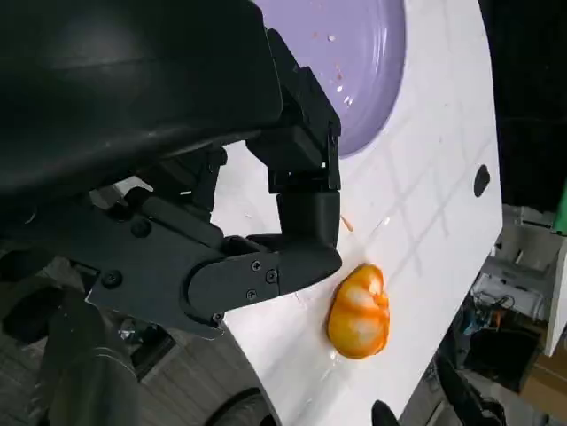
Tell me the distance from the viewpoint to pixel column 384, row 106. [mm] 342 mm.
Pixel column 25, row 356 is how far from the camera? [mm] 777 mm.
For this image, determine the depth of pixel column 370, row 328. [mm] 366 mm.
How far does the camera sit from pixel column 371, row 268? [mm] 396 mm.
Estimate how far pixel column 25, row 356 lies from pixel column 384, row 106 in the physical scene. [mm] 919 mm.
